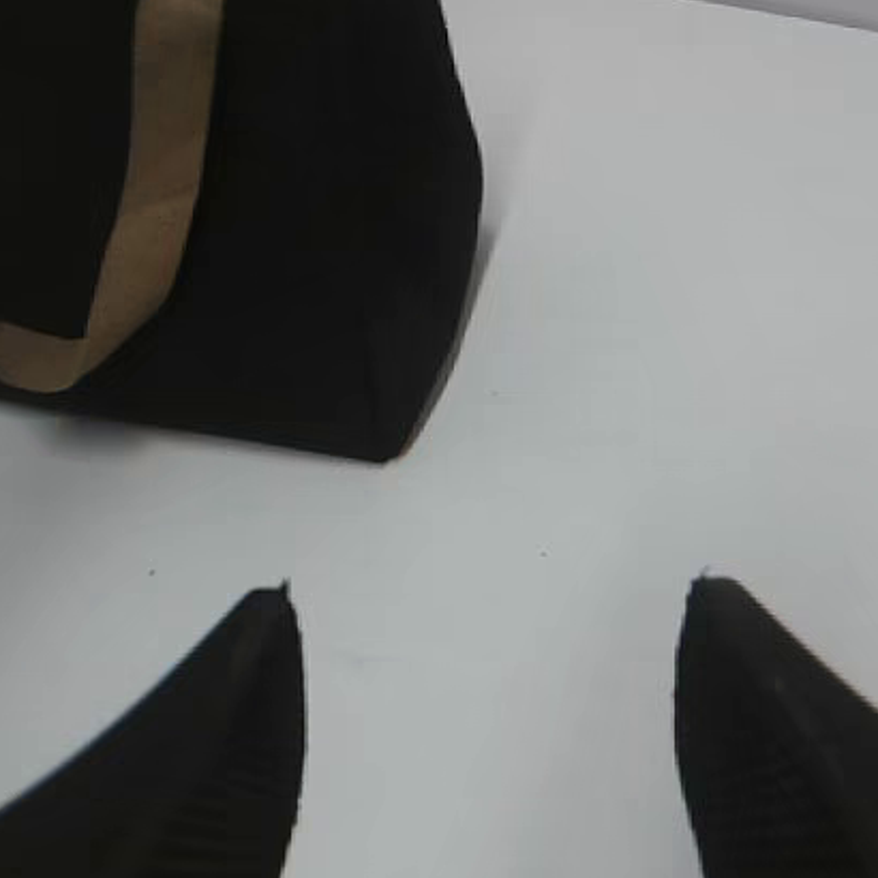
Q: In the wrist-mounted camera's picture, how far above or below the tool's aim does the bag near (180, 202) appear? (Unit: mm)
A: Offset is 4 millimeters up.
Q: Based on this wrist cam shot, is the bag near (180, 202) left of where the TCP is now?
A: Yep
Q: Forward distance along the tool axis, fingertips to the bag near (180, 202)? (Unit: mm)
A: Close to 255 millimeters.
